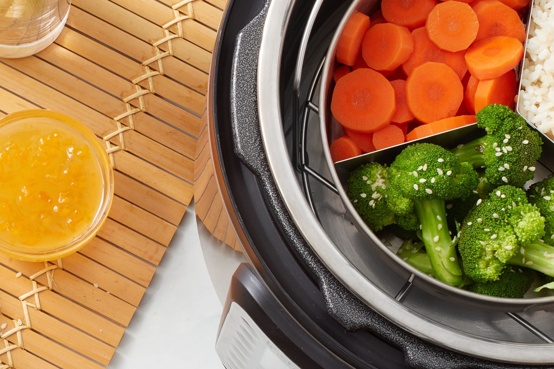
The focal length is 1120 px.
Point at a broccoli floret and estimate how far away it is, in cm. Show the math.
Location: (428, 199)
Edge pixels: (420, 144), (450, 284)
Span in the image = sqrt((450 - 420)^2 + (284 - 144)^2) = 143 px
Physical span ≈ 5.9 cm
Depth = focal length * physical span / span in the image = 1120 * 5.9 / 143 = 46.2 cm
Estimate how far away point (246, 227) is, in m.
0.436
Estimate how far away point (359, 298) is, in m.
0.421
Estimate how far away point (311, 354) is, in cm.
43.5
